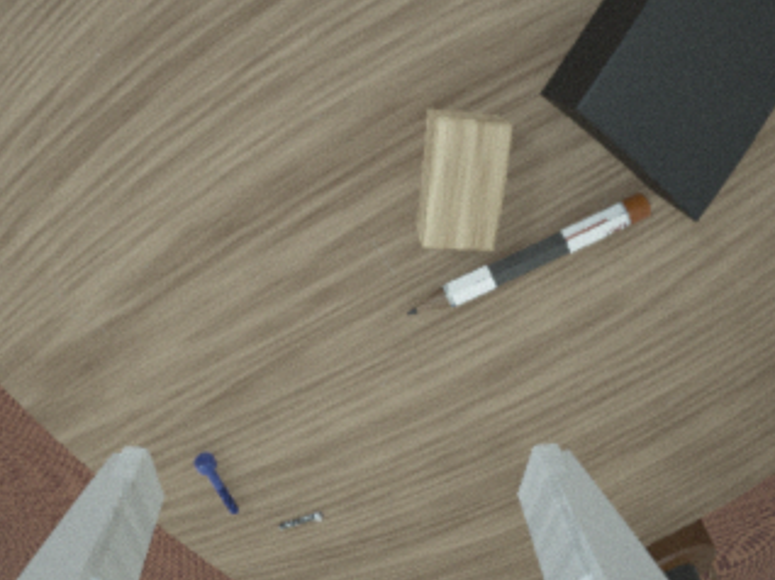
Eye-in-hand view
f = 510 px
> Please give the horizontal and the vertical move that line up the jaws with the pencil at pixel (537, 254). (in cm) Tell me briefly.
Go 7.5cm right and 1.4cm up.
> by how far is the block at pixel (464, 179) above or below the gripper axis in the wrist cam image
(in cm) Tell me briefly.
It's 4.4cm up.
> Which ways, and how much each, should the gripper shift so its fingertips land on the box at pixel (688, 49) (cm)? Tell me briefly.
10.8cm right, 9.7cm up and 6.7cm forward.
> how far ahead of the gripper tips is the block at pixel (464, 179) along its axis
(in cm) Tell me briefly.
About 8.4cm.
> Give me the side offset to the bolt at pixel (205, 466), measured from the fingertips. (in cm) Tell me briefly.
Approximately 6.6cm left.
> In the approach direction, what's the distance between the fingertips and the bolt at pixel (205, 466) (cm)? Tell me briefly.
9.9cm forward.
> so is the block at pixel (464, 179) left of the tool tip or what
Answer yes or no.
No.
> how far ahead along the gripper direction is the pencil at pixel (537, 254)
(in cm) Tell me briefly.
9.4cm forward.
